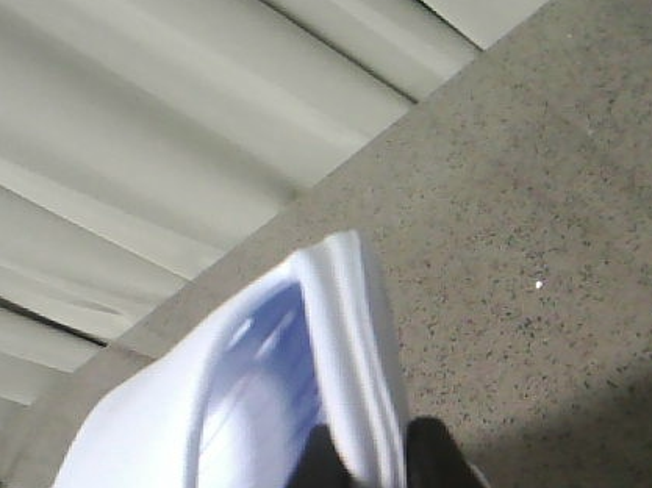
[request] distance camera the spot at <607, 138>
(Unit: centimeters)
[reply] 42.5 cm from the camera.
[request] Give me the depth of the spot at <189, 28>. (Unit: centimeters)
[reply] About 59.0 cm.
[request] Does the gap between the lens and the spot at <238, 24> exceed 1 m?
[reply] no
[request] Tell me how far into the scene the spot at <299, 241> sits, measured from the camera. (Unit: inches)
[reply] Around 27.1 in.
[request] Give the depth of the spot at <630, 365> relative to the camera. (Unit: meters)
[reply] I'd say 0.343 m.
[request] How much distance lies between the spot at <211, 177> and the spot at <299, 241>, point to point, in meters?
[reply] It's about 0.114 m.
